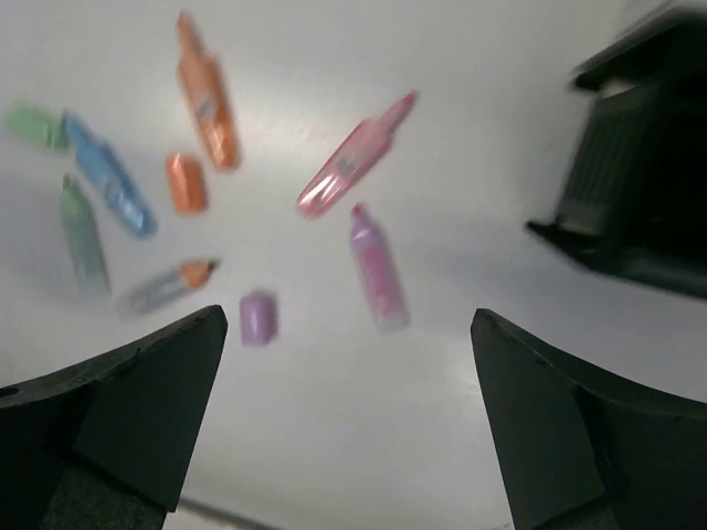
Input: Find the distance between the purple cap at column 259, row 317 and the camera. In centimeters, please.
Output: about 35.7 cm
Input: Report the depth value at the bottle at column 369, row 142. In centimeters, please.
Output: about 31.5 cm
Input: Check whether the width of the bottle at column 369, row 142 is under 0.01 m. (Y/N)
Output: N
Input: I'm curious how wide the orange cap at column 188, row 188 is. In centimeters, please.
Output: about 2.6 cm
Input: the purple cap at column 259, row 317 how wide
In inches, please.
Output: about 1.2 in
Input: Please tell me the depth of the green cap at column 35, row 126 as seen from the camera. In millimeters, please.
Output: about 356 mm
